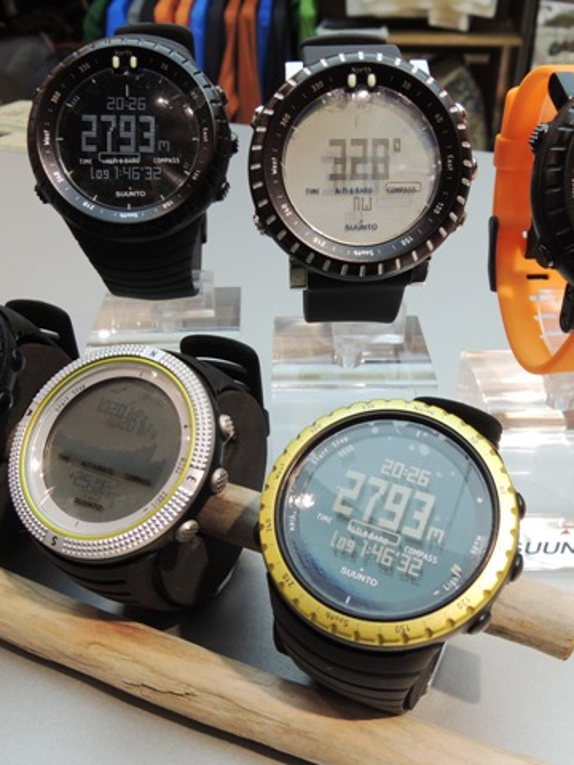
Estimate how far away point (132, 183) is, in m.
0.176
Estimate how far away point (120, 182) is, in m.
0.176
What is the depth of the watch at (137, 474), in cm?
18.3
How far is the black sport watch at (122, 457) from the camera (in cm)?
18.3
